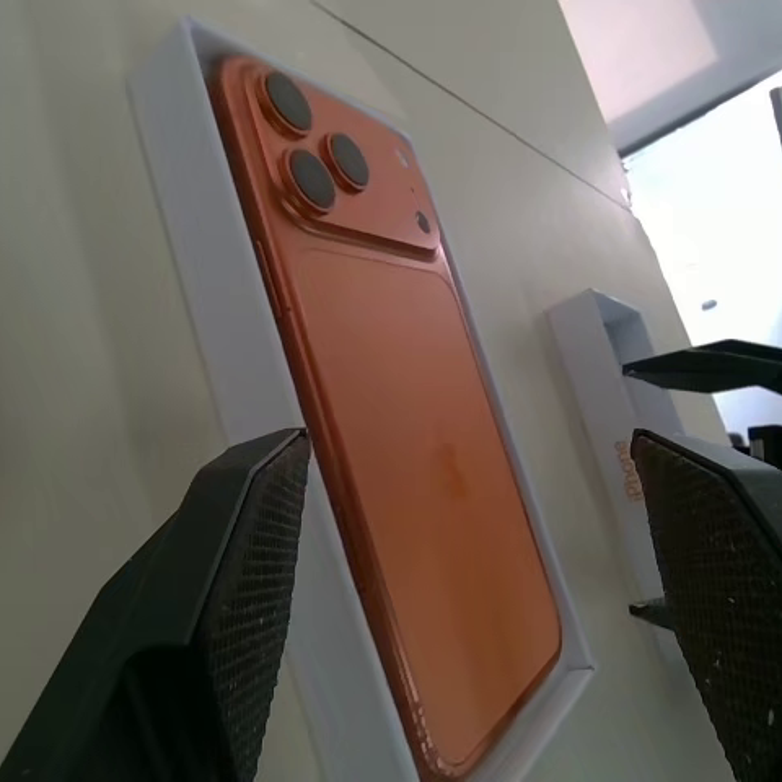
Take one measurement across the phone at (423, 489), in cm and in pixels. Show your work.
Real size: about 17.4 cm
Edges: (299, 80), (498, 736)
Size in pixels = sqrt((498 - 299)^2 + (736 - 80)^2) = 686 px
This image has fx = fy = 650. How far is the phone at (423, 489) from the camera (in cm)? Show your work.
Distance = focal length * real size / size in pixels = 650 * 17.4 / 686 = 16.5 cm
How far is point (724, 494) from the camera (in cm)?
7.4
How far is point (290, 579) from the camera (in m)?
0.096
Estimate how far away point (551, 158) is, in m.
0.507
